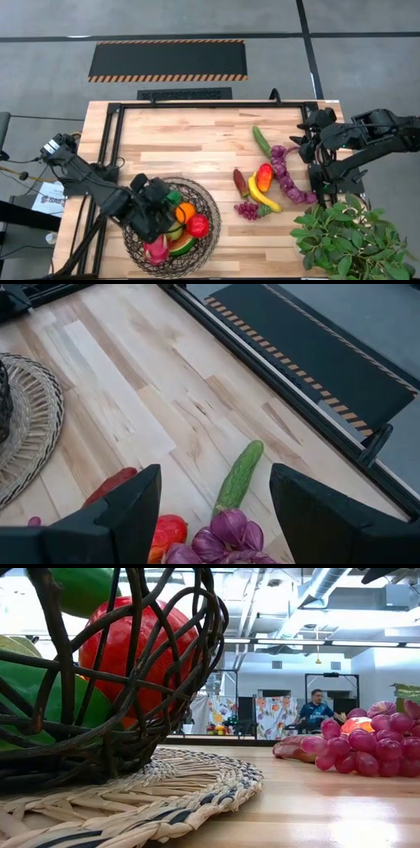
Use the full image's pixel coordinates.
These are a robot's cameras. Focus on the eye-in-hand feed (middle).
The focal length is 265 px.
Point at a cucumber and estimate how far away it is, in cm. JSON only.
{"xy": [237, 476], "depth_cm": 42.1}
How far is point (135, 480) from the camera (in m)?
0.090
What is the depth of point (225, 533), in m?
0.342
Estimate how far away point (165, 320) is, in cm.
63.6
